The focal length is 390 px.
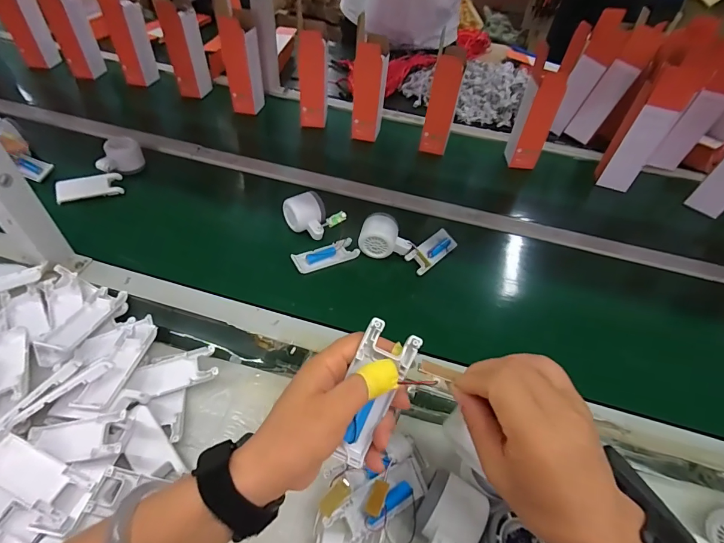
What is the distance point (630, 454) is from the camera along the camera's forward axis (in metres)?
0.428

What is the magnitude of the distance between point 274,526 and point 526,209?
0.923 m

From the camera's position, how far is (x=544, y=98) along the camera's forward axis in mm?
743

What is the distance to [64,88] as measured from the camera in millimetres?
1108

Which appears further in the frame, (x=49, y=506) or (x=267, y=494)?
(x=49, y=506)

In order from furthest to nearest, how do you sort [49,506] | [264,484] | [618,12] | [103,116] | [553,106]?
[103,116], [618,12], [553,106], [49,506], [264,484]

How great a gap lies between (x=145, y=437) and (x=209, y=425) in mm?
61

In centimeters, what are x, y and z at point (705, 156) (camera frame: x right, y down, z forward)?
(78.6, -26.3, 88.3)

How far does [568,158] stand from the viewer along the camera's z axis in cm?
92.3

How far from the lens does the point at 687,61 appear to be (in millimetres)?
734

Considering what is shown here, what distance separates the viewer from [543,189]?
0.974m

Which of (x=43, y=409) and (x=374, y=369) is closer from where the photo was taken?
(x=374, y=369)

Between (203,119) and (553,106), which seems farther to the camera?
(203,119)

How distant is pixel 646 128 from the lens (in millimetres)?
736

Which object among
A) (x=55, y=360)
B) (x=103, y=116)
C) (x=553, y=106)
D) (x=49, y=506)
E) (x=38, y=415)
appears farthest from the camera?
(x=103, y=116)

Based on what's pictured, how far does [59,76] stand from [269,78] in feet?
2.052

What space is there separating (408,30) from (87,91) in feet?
3.010

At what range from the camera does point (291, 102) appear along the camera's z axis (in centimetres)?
102.5

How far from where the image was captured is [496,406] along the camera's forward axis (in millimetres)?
223

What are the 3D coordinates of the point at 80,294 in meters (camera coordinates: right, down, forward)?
(-0.368, 0.030, 0.505)

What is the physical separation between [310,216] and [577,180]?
686 millimetres

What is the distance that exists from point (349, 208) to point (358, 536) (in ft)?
1.734

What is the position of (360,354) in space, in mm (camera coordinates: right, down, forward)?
(-1, 60, 282)
